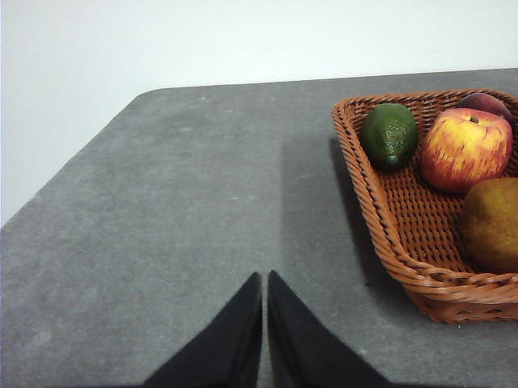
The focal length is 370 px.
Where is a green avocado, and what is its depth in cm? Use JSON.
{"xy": [388, 133], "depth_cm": 35.1}
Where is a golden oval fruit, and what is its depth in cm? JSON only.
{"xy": [489, 225], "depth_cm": 23.8}
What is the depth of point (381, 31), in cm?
65.3
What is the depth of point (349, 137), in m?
0.342
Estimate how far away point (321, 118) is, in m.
0.541
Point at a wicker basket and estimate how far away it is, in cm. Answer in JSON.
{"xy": [388, 242], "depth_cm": 21.8}
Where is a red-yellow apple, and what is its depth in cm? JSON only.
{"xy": [466, 148], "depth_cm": 29.9}
